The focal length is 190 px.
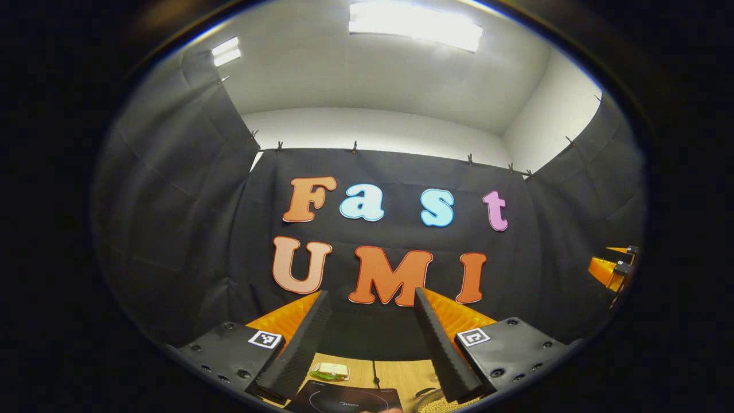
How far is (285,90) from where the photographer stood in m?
1.768

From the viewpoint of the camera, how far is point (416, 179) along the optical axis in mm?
1023

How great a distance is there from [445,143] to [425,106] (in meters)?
0.629

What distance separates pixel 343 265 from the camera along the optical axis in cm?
77.9

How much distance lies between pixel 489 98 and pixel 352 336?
2.756 metres

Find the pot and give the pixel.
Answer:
(433, 403)

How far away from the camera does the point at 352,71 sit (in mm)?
1480

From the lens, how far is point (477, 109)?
5.501ft

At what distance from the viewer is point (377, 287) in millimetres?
719

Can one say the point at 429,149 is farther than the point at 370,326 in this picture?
Yes

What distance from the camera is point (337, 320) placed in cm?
66.6

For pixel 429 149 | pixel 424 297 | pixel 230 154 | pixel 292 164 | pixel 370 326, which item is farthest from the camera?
pixel 429 149

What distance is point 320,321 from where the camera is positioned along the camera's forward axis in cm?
10.6

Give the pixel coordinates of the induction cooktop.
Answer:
[347,397]

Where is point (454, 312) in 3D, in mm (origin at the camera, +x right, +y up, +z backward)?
(59, -79, -93)

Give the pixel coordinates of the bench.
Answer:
(395, 376)

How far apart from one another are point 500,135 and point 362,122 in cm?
206.4

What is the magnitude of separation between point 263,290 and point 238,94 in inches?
117.57

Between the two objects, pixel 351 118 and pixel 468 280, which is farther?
pixel 351 118

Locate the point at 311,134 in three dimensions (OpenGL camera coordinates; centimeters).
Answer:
(-65.2, 98.2, -190.9)
